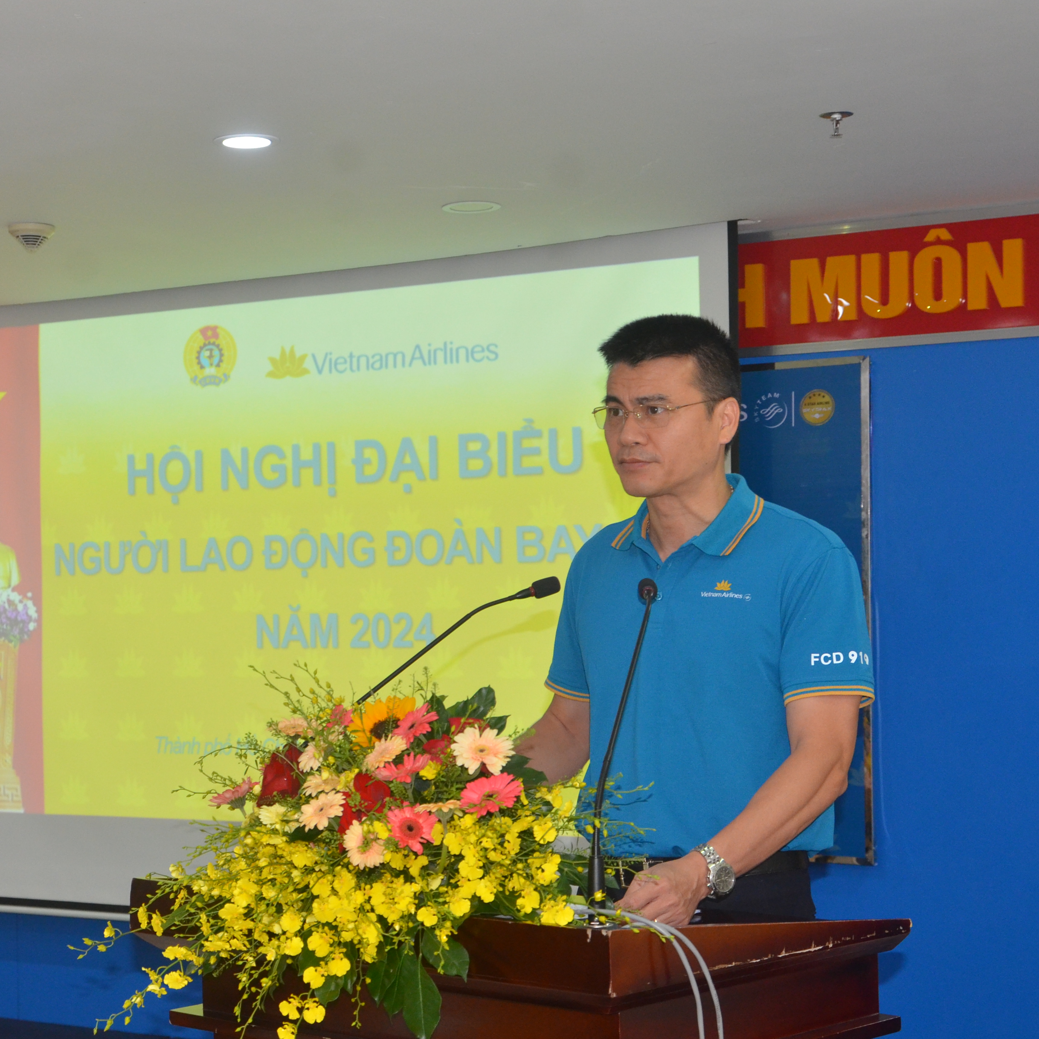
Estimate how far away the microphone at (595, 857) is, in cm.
253.5
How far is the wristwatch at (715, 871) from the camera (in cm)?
269.0
